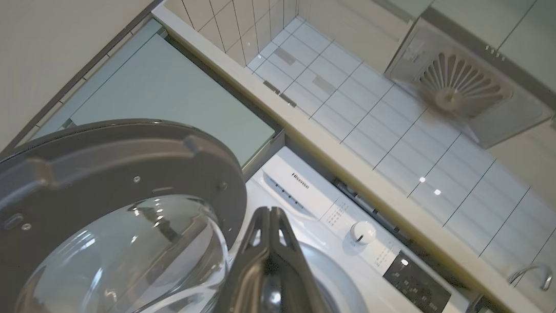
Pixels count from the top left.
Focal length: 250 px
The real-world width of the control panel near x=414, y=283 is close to 7 cm.
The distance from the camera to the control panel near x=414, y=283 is 53 cm.
